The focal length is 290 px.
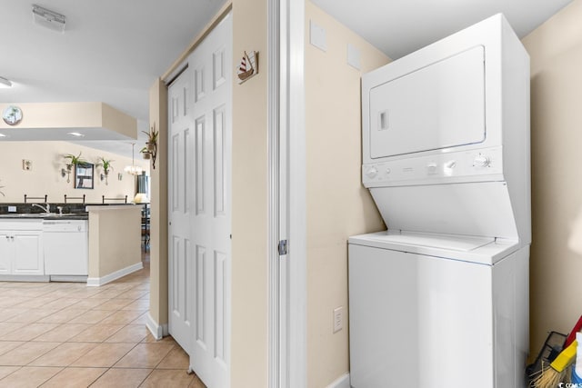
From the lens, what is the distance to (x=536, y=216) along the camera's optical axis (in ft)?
5.58

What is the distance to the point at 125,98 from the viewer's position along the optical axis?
3332 mm

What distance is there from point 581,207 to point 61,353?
3.40 meters

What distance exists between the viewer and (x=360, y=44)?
5.77 feet

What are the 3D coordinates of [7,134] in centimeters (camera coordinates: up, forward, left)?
(79, 395, 379)

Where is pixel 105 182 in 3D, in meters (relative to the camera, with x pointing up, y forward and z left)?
(0.31, 7.61, 4.78)

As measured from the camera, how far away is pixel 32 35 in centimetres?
201

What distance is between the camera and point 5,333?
2.49m

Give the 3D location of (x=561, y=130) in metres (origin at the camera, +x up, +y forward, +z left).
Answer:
(0.35, 1.60, -1.47)

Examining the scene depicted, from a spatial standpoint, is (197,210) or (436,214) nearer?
(436,214)

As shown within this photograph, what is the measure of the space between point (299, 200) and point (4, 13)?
2.14m

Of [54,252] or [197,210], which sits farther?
[54,252]

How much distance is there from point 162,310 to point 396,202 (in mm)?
2017

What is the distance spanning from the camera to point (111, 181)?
7.91 metres

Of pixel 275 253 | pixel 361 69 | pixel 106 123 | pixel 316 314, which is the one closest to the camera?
pixel 275 253

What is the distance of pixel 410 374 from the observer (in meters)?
1.37

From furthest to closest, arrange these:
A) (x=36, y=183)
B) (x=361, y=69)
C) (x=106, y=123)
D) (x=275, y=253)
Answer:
(x=36, y=183)
(x=106, y=123)
(x=361, y=69)
(x=275, y=253)

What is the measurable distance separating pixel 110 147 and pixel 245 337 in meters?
6.93

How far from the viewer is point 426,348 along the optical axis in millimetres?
1321

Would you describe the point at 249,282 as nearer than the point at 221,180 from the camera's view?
Yes

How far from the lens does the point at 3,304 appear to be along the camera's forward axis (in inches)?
126

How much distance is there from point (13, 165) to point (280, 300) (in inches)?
254

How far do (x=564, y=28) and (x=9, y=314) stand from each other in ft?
15.9
